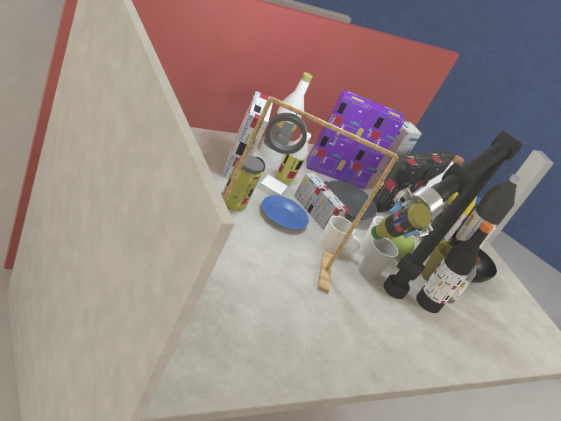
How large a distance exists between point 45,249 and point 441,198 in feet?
3.572

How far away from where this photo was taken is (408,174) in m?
2.058

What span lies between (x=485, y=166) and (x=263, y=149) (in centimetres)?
78.4

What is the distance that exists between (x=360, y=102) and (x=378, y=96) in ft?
1.462

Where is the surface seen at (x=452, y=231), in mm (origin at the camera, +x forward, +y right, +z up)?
(2050, 540, -65)

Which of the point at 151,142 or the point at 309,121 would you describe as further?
the point at 309,121

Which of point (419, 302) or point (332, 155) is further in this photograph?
point (332, 155)

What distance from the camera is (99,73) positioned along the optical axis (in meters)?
1.462

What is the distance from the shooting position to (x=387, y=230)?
4.432 ft

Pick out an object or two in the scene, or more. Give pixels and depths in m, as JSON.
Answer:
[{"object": "bottle", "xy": [292, 163], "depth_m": 1.962}, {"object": "jar", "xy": [244, 182], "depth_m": 1.751}]

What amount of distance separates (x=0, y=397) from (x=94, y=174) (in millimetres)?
931

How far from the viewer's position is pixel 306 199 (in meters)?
1.953

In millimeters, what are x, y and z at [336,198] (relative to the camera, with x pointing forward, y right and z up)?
(1902, 162, 34)

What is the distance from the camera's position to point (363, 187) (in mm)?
2194

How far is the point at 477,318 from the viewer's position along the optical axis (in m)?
1.882

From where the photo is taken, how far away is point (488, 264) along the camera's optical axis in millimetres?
2051

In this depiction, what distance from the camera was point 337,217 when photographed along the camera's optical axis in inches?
73.14

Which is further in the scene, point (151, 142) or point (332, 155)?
point (332, 155)
